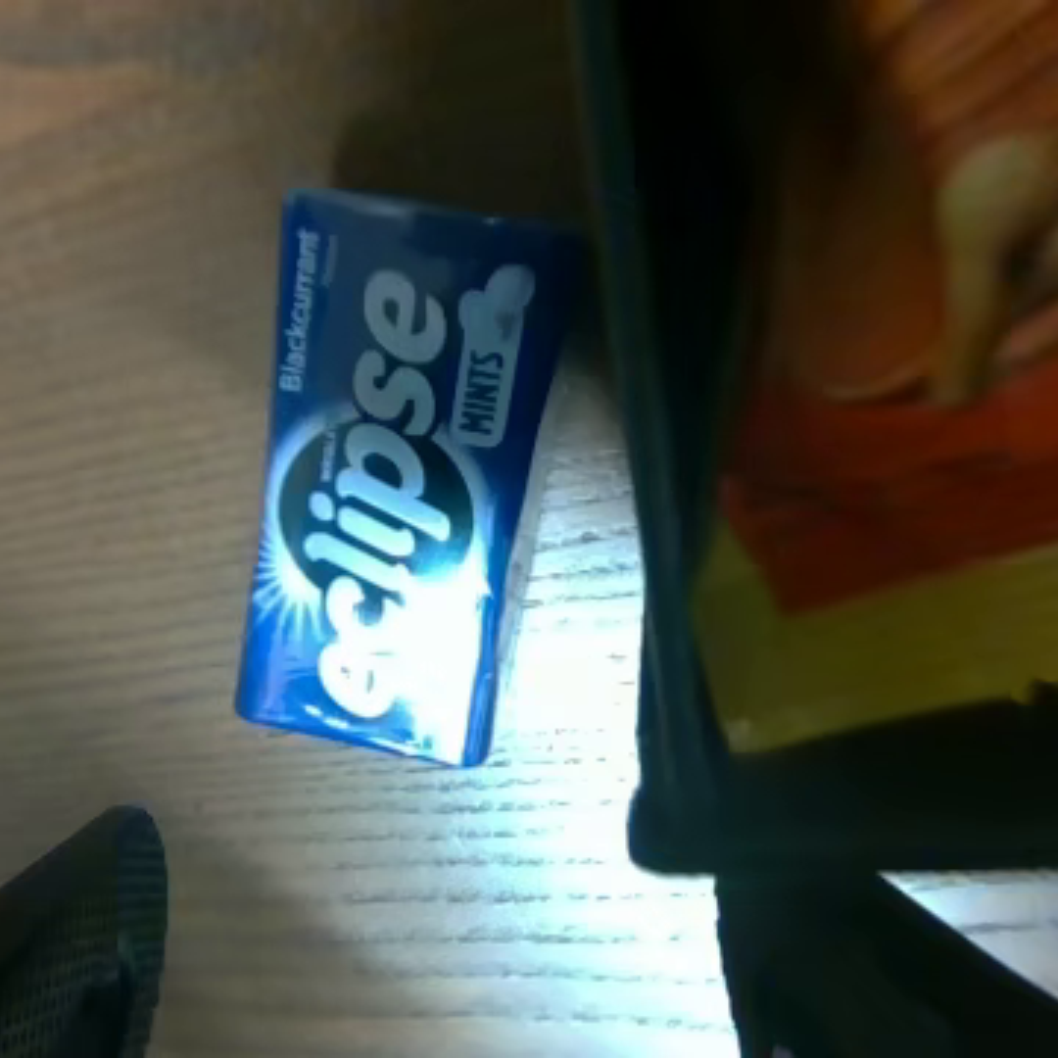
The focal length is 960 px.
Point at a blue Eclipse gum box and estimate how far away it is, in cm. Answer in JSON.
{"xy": [430, 292], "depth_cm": 11.8}
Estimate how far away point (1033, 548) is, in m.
0.06
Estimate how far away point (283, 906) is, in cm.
17.9
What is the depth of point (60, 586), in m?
0.17
